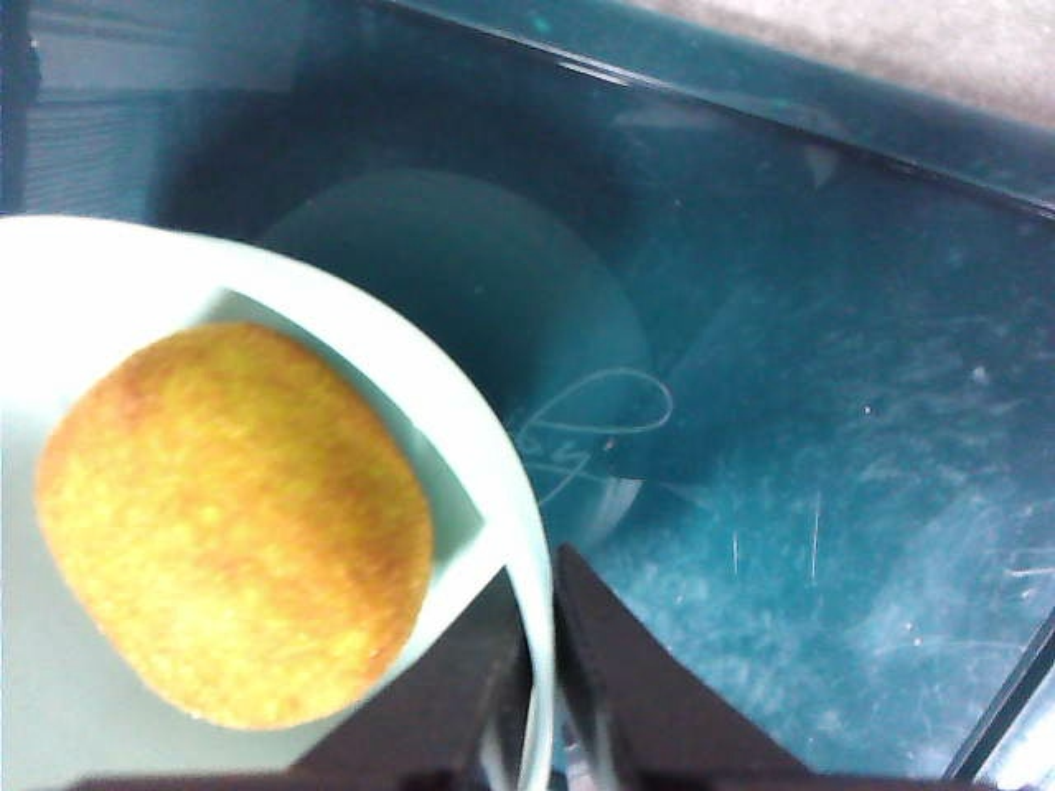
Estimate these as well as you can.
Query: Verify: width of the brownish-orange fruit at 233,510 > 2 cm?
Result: yes
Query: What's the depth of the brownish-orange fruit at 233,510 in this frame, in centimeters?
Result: Looks like 11.5 cm.
